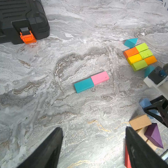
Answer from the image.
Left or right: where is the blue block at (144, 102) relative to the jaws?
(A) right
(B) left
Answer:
(A) right
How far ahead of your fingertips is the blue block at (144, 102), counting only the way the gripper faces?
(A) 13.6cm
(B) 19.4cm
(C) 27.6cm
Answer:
(B) 19.4cm
